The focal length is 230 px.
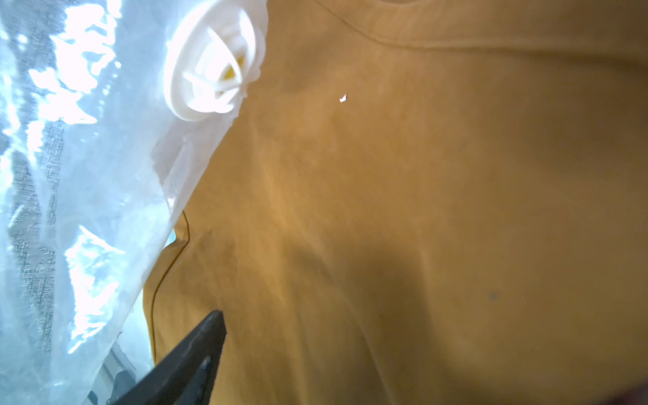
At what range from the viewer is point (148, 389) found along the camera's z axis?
0.198ft

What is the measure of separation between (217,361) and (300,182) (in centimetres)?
8.4

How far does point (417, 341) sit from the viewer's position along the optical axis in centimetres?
14.8

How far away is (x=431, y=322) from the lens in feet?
0.467

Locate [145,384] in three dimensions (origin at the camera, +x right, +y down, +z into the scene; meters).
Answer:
(-0.046, 0.048, 0.062)

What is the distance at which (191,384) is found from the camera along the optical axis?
8.0 cm

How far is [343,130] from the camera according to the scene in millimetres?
114

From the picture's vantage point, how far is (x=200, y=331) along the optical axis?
8.1 centimetres

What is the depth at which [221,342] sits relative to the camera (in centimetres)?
9.4

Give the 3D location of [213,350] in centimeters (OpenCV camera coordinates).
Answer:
(-3.9, 5.5, 8.7)

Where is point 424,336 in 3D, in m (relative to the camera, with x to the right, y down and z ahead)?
(0.042, 0.051, 0.088)

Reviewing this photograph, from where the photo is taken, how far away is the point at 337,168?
117 millimetres

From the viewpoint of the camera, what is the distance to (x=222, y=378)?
21.3cm
